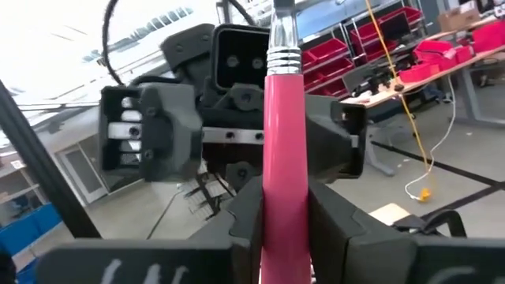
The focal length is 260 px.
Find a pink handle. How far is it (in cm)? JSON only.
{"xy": [286, 255], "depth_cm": 8.7}
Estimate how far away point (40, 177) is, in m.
0.530
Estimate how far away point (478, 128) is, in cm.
275.1
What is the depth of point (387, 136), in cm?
342.4
